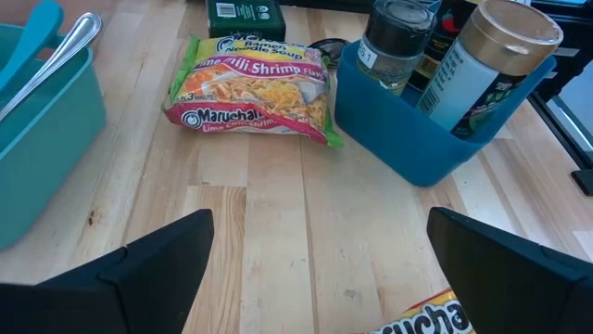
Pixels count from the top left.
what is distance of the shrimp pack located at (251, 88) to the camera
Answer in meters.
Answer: 0.242 m, roughly.
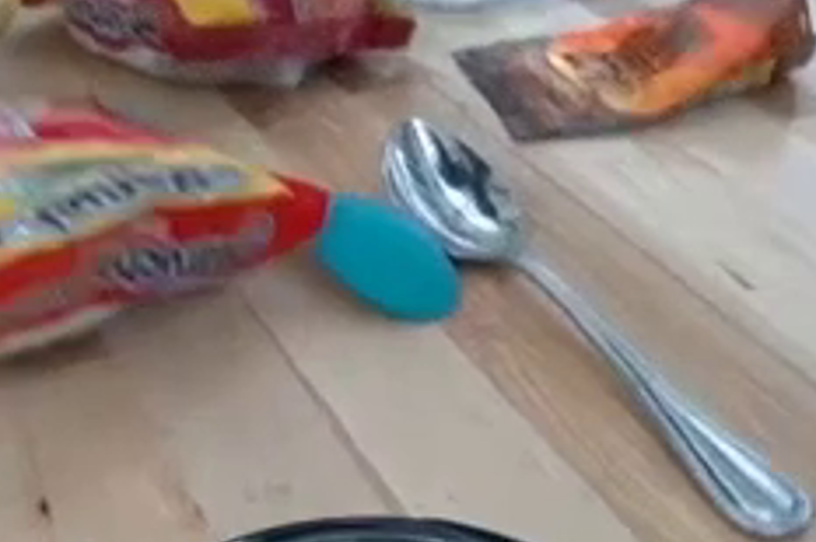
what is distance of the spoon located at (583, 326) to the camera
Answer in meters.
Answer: 0.321 m, roughly.
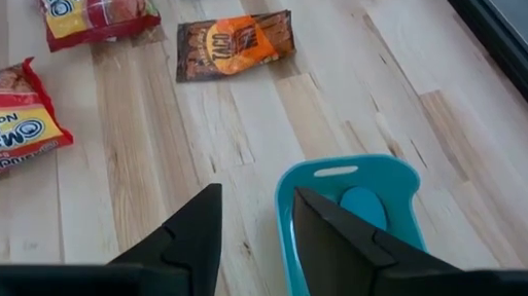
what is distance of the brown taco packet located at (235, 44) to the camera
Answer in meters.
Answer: 0.348 m, roughly.
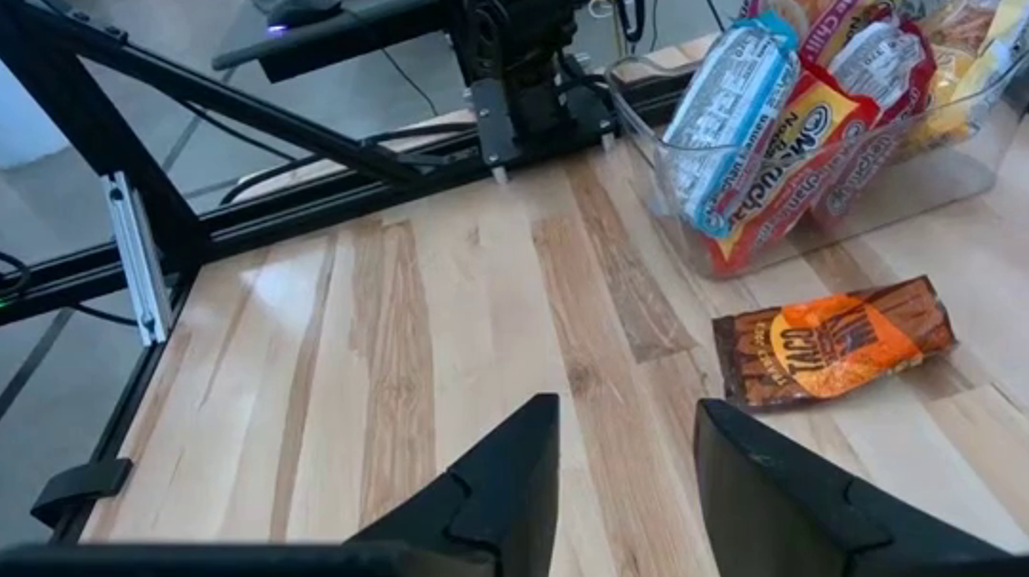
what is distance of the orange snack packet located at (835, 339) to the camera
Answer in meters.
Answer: 0.350 m, roughly.
